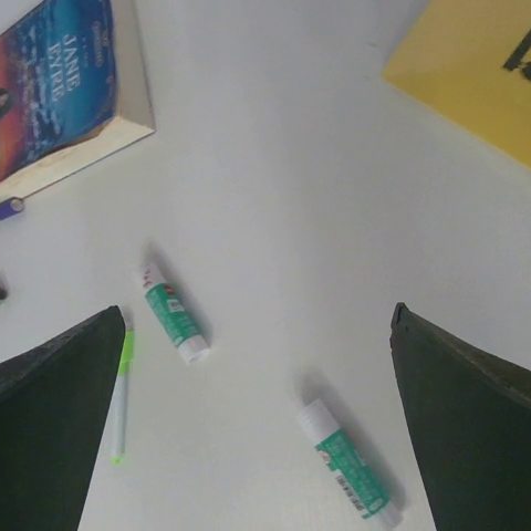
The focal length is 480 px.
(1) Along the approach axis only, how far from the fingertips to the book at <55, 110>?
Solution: 25.9 cm.
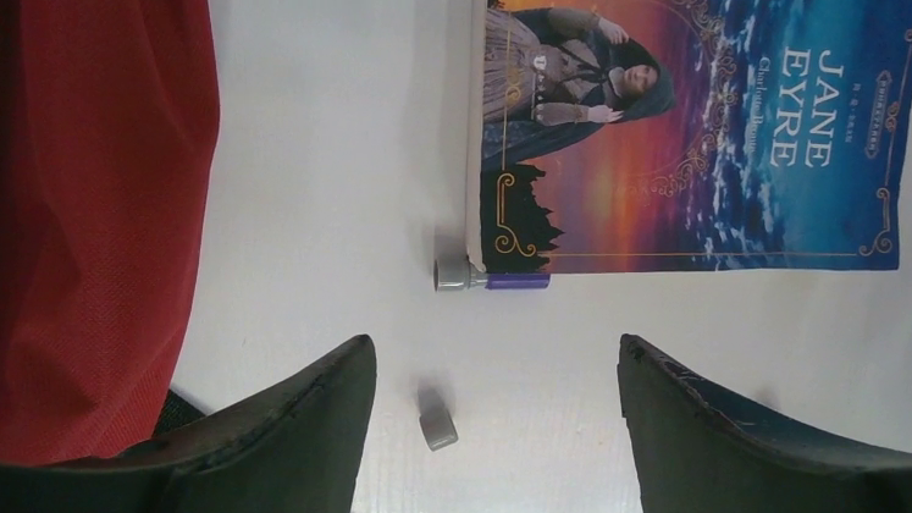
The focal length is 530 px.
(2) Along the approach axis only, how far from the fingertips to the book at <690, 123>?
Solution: 11.4 cm.
